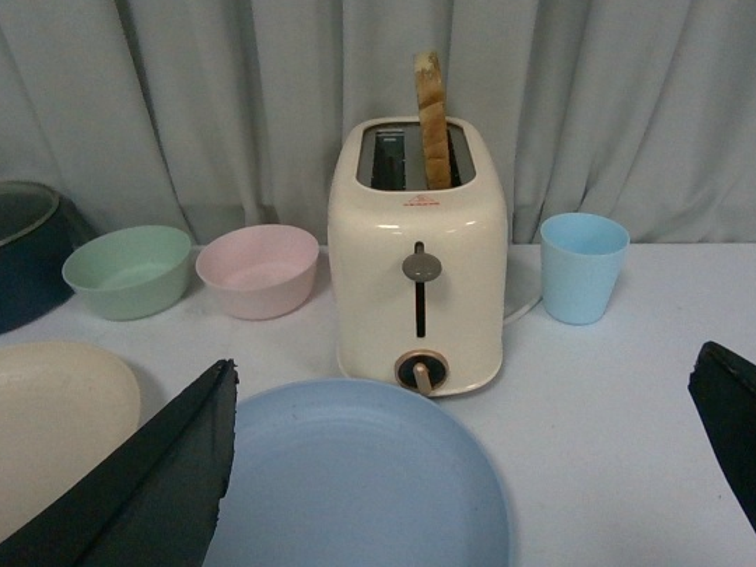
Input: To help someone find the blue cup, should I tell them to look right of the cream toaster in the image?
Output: yes
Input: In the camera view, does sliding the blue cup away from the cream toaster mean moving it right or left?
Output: right
